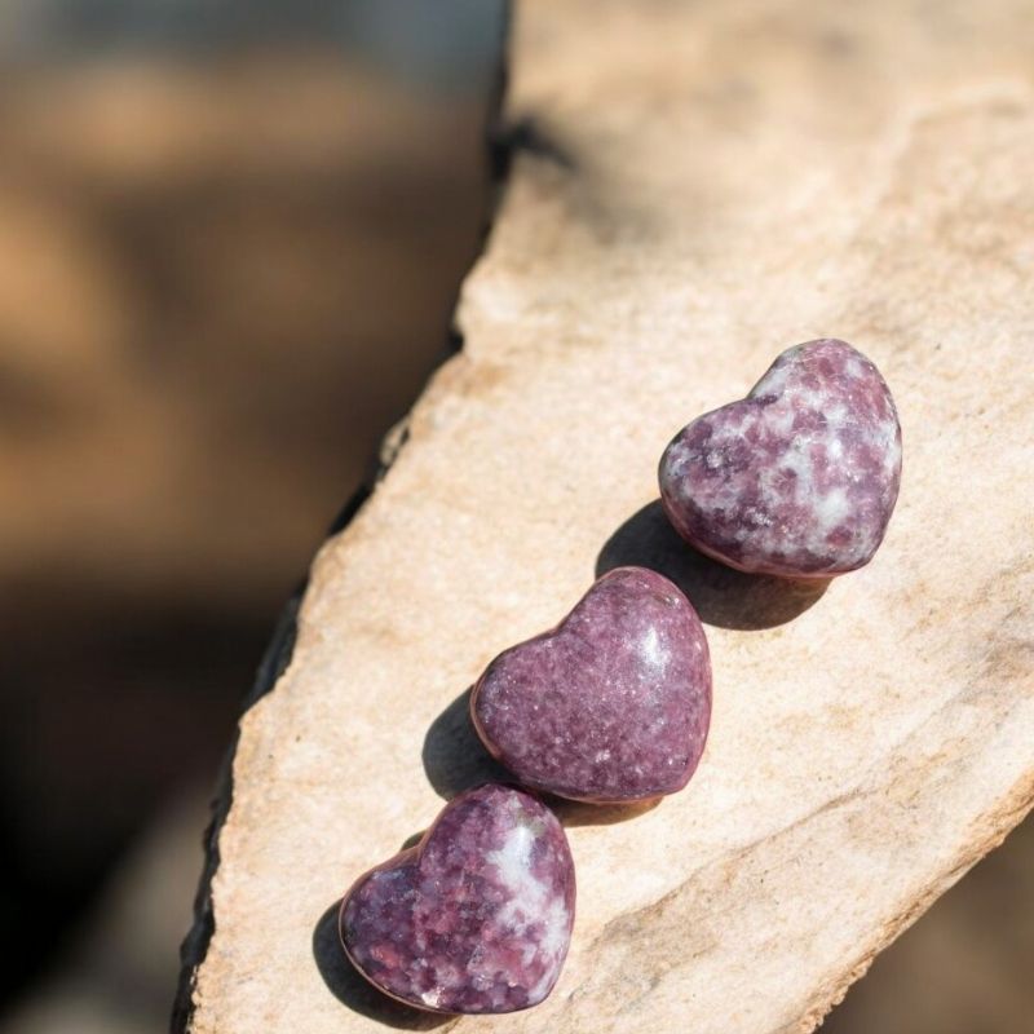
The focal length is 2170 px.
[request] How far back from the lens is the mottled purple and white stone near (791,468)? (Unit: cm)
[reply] 25.5 cm
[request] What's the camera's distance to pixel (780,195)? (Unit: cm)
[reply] 30.9 cm
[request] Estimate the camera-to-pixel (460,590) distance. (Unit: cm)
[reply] 27.6 cm
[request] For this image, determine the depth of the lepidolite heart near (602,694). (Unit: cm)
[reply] 24.9 cm
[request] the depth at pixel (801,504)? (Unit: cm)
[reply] 25.4 cm
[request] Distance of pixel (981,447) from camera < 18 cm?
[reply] no
